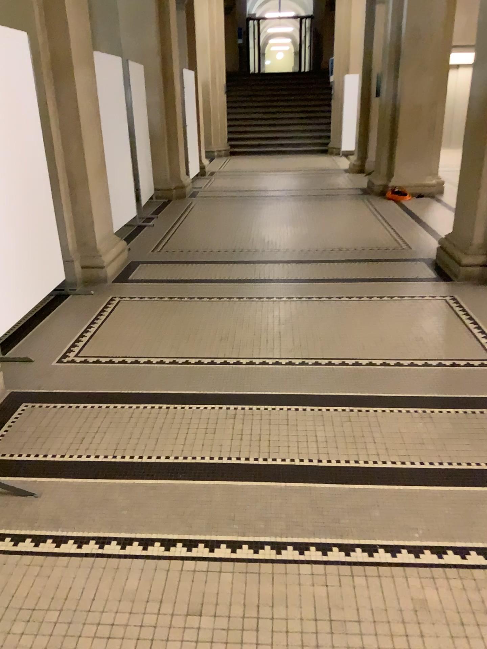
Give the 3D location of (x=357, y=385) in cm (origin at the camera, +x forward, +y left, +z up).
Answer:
(303, -64, -38)

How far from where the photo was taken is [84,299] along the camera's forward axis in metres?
4.52

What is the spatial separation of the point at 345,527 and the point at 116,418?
130 centimetres

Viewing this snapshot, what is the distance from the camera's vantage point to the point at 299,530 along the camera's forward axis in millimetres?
2016

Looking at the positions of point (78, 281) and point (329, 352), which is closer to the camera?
point (329, 352)

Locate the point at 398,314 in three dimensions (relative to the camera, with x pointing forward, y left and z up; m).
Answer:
(4.00, -1.15, 0.02)

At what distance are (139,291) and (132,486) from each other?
2.59 m

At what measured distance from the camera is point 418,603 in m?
1.71

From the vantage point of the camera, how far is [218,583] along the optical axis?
5.91ft

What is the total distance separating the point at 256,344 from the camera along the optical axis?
3.58 meters

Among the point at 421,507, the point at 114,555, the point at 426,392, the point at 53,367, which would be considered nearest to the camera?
the point at 114,555

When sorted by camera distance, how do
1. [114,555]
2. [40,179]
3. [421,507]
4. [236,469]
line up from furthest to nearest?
[40,179], [236,469], [421,507], [114,555]

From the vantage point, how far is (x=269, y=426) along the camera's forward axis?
2680 mm

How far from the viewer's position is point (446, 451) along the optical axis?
243cm

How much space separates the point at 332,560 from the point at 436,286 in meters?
3.17

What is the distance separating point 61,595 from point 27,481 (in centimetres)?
66

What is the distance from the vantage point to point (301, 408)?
111 inches

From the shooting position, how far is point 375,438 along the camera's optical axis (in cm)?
255

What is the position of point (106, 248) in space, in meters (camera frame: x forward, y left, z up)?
(4.91, 1.23, 0.63)

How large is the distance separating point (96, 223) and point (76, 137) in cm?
73

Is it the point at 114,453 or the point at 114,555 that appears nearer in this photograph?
the point at 114,555

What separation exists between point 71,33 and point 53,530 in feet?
12.8
